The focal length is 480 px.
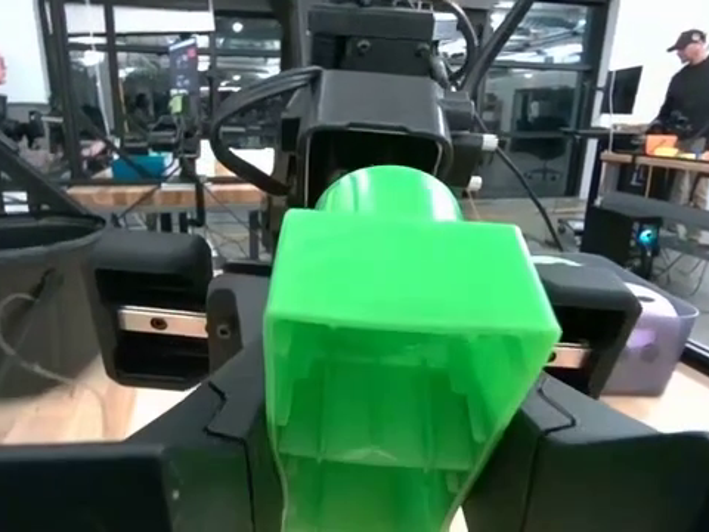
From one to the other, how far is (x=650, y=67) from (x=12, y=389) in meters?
4.70

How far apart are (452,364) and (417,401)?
11 millimetres

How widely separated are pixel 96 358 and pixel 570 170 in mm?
5581

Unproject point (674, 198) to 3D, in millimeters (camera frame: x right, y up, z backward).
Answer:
(2160, 456, -3368)

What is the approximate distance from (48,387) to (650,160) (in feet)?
11.82

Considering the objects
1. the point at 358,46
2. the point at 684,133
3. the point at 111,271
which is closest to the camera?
the point at 111,271

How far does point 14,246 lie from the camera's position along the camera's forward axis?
1.513 feet

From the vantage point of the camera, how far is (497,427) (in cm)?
7.0

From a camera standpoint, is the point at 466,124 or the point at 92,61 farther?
the point at 92,61

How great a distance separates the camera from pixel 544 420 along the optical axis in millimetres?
64

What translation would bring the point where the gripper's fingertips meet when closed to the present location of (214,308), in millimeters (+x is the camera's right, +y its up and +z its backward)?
(-48, 4, -40)

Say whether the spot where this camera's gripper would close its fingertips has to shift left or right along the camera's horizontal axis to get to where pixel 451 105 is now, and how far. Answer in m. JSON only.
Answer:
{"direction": "right", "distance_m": 0.029}

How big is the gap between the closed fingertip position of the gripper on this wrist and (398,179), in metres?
0.04

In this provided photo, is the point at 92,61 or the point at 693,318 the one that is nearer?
the point at 693,318

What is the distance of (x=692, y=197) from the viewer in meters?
3.34

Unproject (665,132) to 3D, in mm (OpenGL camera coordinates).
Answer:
(2129, 919, -3403)

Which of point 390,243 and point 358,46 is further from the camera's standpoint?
point 358,46

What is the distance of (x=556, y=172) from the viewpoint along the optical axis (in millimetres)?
5311

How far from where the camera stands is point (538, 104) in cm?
505.0

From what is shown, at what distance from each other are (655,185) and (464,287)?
3.95m

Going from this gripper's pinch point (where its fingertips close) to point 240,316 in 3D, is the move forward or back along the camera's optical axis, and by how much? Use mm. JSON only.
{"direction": "forward", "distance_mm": 32}

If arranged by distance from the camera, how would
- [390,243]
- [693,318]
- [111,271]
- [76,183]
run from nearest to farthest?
[390,243] → [111,271] → [693,318] → [76,183]

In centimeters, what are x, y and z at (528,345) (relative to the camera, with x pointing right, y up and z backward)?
(2.2, -1.0, -6.2)

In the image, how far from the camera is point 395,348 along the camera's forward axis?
0.208ft

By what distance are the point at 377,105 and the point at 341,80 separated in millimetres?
20

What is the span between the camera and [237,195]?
1.51 meters

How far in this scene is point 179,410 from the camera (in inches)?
2.53
